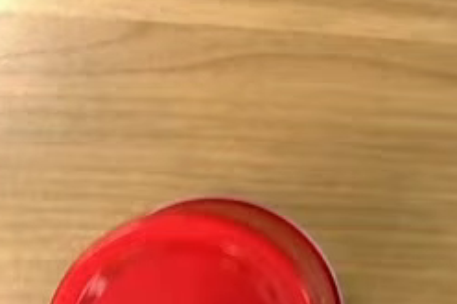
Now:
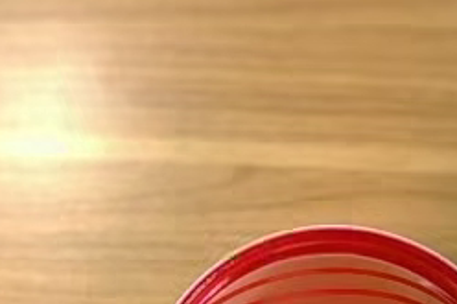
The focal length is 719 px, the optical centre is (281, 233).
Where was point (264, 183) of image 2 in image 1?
[163, 42]
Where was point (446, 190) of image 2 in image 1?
[369, 57]
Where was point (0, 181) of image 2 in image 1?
out of view
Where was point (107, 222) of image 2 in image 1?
out of view
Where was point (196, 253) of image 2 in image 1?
[84, 122]
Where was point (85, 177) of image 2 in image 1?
out of view
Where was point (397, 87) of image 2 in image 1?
out of view
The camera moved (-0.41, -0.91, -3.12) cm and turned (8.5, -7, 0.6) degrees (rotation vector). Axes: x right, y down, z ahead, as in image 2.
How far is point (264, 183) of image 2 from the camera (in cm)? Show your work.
In image 1: (163, 42)
Lens distortion: small
Corrected for the turn = (163, 42) rotated by (-8.5, 7, -0.6) degrees = (253, 155)
Parallax in y = 155 - 183 = -28 px
Pixels from centre = 155 - 233 = -78 px
Depth = (focal length · move down - pixels from centre · move ahead) / parallax = (719 · (-0.91) - (-78) · (-3.12)) / (-28) = (-654.29 - 243.36) / (-28) = -897.65 / (-28) = 32.1 cm
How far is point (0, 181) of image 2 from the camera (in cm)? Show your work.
In image 1: out of view, so can't triangulate
Estimated depth ≈ 32.8 cm
